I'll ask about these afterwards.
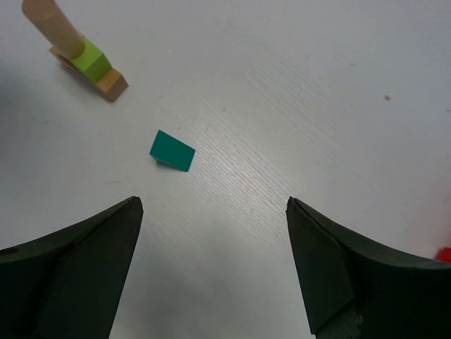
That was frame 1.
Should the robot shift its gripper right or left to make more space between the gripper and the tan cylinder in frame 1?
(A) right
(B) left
A
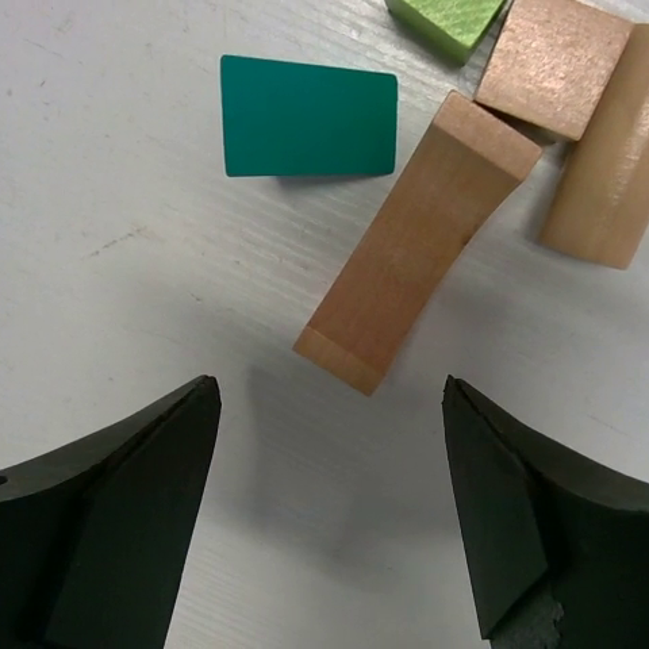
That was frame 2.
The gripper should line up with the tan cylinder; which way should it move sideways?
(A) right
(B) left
A
